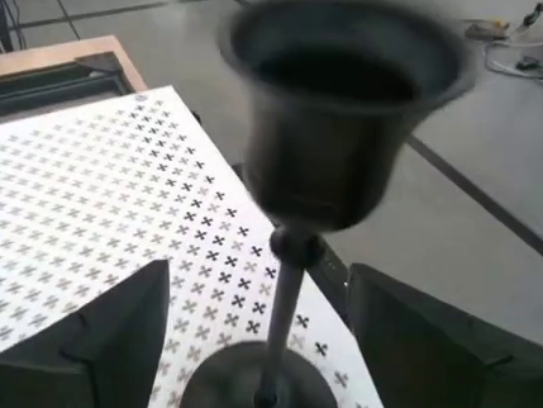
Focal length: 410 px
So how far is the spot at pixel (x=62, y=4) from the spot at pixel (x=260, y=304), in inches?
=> approximately 121.7 inches
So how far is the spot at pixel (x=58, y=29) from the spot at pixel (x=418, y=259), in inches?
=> approximately 93.1 inches
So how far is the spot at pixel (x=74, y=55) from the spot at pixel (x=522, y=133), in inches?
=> approximately 81.3 inches
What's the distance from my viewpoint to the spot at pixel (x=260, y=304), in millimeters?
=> approximately 203 millimeters
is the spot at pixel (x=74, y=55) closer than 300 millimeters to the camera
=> no
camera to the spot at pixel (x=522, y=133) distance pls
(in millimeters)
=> approximately 2072 millimeters
